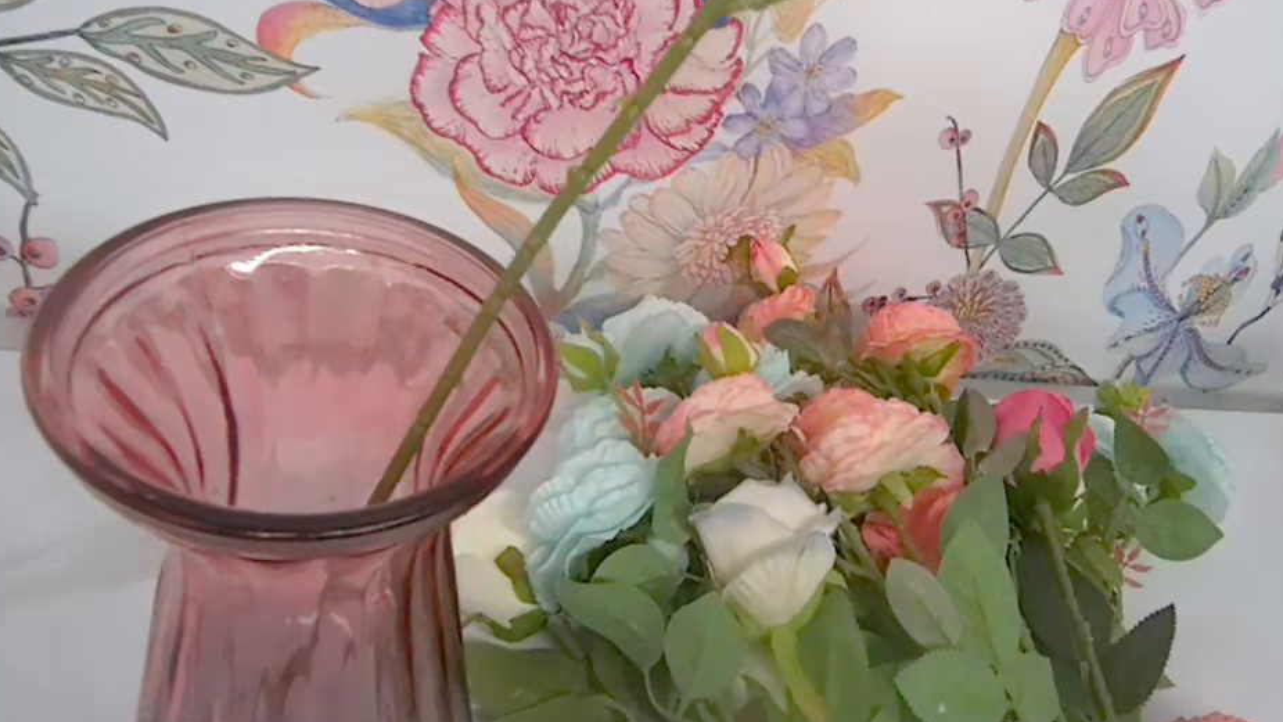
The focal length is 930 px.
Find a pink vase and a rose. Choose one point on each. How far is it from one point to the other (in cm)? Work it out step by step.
Pink vase: at (237, 356), depth ~ 21.4 cm
Rose: at (764, 530), depth ~ 35.8 cm
Offset across the image ~ 13.8 cm
Depth offset = 35.8 - 21.4 = 14.4 cm
Straight-line distance = sqrt(offset across the image**2 + depth offset**2) = sqrt(13.8**2 + 14.4**2) = 19.9 cm
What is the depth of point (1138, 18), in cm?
51.6
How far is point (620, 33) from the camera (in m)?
0.452
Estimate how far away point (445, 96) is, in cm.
45.3
